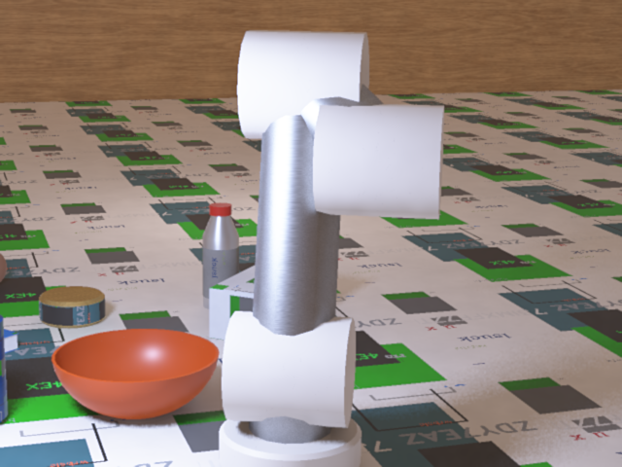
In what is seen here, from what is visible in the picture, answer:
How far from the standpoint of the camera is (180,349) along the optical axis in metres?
1.321

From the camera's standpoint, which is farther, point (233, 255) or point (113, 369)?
point (233, 255)

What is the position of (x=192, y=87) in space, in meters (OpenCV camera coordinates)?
(-0.397, -0.492, 3.992)

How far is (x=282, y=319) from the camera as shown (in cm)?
107.2

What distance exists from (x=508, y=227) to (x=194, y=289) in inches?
26.89

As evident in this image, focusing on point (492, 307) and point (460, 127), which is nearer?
point (492, 307)

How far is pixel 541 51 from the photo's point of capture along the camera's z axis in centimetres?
435.3

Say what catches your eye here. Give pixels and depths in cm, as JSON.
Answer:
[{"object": "bowl", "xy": [135, 365], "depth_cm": 132.3}, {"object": "can", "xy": [72, 306], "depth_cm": 151.1}]

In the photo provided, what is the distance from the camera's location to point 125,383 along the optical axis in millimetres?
1166

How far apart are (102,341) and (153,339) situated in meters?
0.056

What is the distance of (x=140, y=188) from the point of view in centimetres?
244.7

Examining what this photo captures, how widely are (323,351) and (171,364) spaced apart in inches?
12.26

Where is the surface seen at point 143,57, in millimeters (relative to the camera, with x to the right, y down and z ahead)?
(-553, -579, 3921)

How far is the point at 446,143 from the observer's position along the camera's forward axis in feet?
10.186

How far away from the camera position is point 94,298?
1533 millimetres

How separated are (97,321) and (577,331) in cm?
62.2

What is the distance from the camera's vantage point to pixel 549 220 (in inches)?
86.59

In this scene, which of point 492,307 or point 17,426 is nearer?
point 17,426
